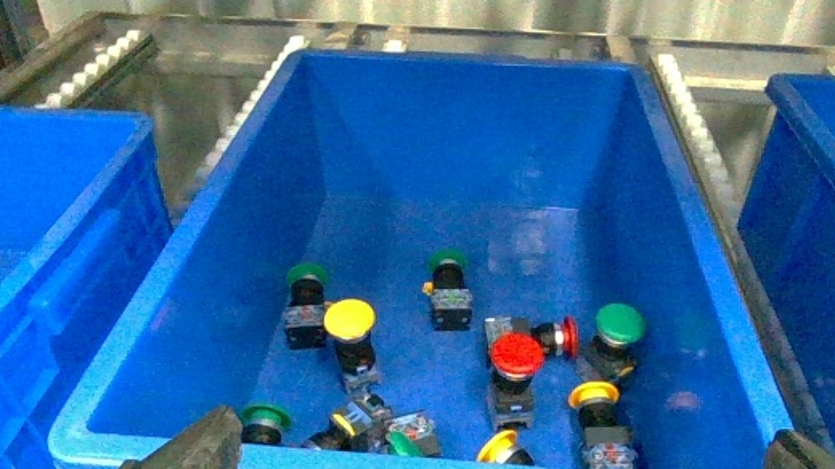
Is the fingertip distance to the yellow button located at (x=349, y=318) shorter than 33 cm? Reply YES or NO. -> NO.
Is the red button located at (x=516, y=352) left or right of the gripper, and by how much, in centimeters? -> 4.9 cm right.
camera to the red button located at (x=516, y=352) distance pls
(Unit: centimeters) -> Approximately 48.7 cm.
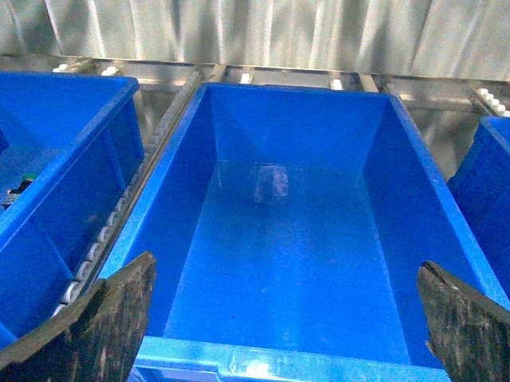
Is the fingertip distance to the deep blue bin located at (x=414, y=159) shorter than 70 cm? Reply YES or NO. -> YES.
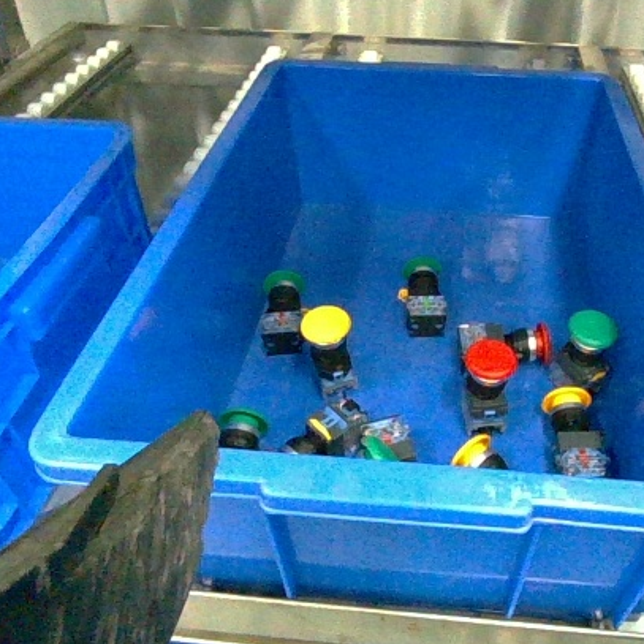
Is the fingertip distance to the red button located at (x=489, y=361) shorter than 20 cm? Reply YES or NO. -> NO.
